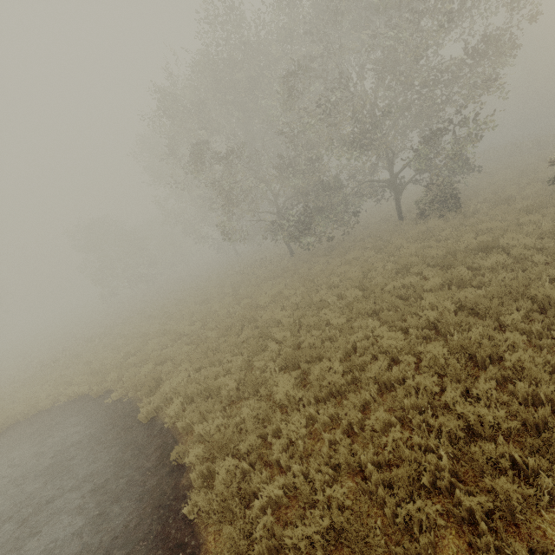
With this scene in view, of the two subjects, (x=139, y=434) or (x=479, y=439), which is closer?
(x=479, y=439)

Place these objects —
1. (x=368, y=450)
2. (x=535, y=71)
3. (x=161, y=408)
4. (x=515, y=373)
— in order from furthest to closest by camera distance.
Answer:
(x=535, y=71)
(x=161, y=408)
(x=515, y=373)
(x=368, y=450)

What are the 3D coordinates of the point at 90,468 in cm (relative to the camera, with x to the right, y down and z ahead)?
(-500, 511, 742)

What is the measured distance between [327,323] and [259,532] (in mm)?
6682

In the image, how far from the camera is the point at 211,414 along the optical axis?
7184mm

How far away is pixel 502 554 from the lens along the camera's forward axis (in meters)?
3.10

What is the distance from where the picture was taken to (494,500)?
3.32 m

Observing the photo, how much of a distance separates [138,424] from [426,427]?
8088 millimetres

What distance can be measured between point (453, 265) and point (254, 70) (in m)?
16.8

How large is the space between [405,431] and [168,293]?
29370mm

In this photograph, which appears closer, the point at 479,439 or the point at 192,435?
the point at 479,439

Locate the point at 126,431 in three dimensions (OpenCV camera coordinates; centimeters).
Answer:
(-461, 468, 845)

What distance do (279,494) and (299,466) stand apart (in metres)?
0.63

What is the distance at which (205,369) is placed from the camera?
9.41 m

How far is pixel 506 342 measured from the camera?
589 cm

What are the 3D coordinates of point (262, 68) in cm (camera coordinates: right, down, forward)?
(-97, -1336, 1778)

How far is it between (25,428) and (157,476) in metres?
9.55

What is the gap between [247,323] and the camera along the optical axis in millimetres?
12344

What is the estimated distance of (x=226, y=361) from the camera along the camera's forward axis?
9734 millimetres

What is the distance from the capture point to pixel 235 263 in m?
32.7

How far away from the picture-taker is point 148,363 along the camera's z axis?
12336mm

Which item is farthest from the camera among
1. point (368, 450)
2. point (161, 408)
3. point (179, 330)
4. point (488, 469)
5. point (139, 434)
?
point (179, 330)

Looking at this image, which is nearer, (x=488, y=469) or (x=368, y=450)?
(x=488, y=469)
